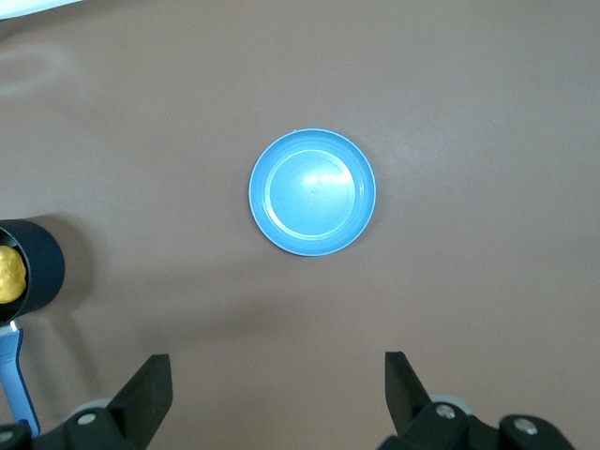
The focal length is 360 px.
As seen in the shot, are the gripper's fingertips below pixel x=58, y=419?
No
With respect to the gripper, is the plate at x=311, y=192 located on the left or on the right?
Right
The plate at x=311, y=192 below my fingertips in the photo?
No
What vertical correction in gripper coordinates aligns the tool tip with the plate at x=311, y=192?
Up: 65 mm
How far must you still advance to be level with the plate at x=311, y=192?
About 427 mm
